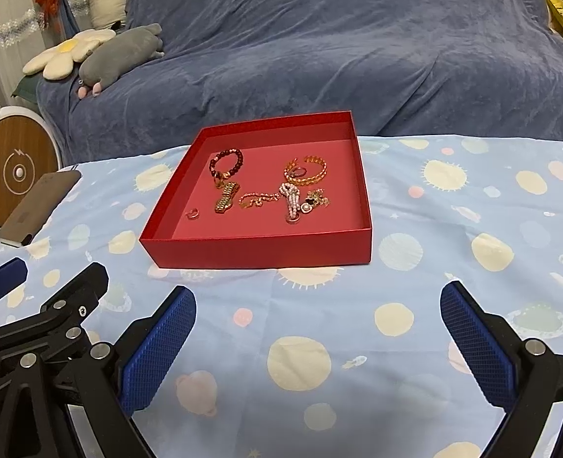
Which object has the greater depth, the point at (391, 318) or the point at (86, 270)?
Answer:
point at (391, 318)
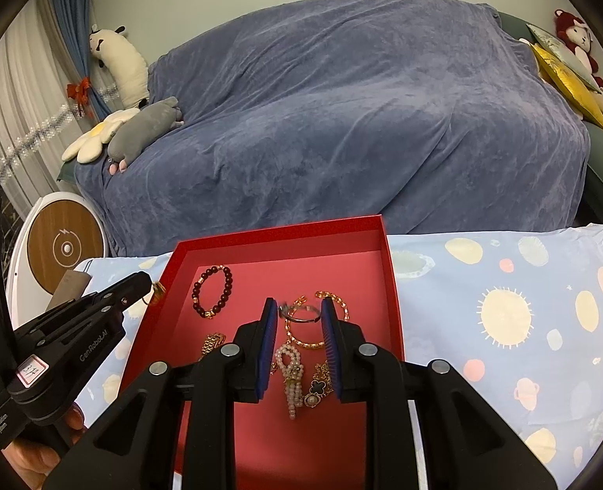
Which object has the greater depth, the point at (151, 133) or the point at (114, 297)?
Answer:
point at (151, 133)
